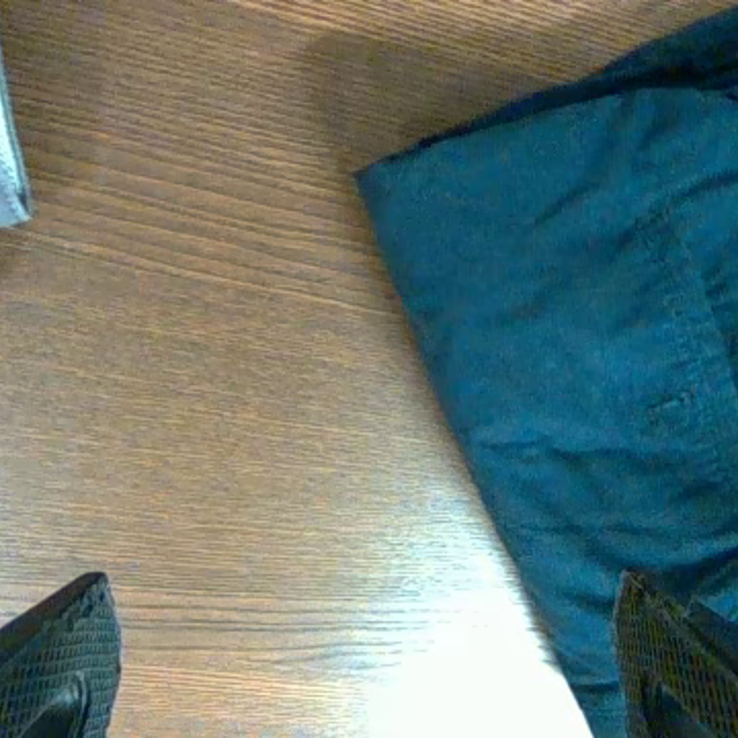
**Question:** How much more must the gripper move forward for its fingers to be level with the navy garment at (700, 244)?
**Answer:** 21.6cm

**Question:** What lateral correction lines the TCP up with the navy garment at (700, 244)?
**Answer:** right 14.5cm

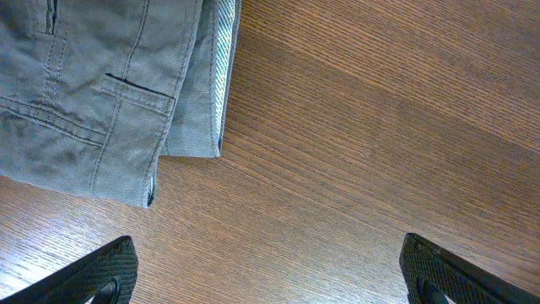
**Question:** How much more must the gripper move forward for its fingers to be level with the grey-khaki garment at (115, 64)?
**Answer:** 10.6cm

**Question:** What lateral correction lines the TCP up with the grey-khaki garment at (115, 64)?
**Answer:** left 9.7cm

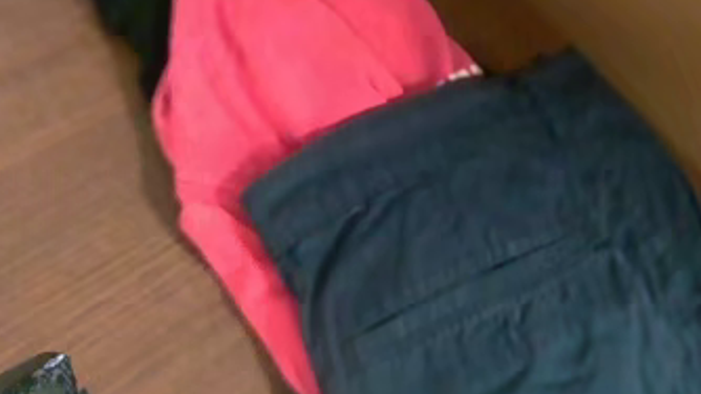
**Question:** How much more must the gripper move forward for its fingers to be level with the navy garment at (540, 311)?
**Answer:** 18.7cm

**Question:** What lateral correction lines the TCP up with the navy garment at (540, 311)?
**Answer:** right 6.6cm

